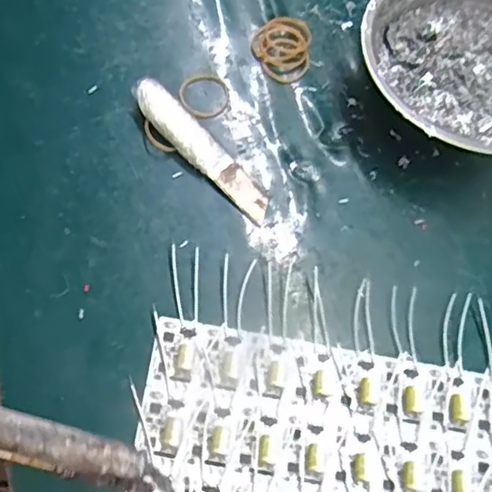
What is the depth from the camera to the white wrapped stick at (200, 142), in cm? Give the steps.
Opposite edges: (135, 83), (266, 213)
Actual span parallel to the image plane ≈ 10.2 cm
Apparent span = √((266 − 135)² + (213 − 83)²) = 185 px
Focal length ≈ 590 px
Distance from the camera = focal length × actual span ÷ apparent span = 590 × 10.2 ÷ 185 = 32.5 cm
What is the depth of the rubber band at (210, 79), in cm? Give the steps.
Opposite edges: (178, 96), (229, 96)
Actual span parallel to the image plane ≈ 3.0 cm
Apparent span = 229 − 178 = 51 px
Distance from the camera = focal length × actual span ÷ apparent span = 590 × 3.0 ÷ 51 = 34.7 cm
